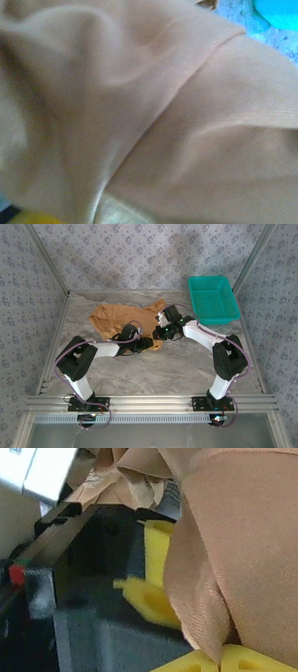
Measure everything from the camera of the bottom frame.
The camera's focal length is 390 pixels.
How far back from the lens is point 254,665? about 8.1 centimetres
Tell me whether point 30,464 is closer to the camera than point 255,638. no
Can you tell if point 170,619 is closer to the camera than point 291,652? no
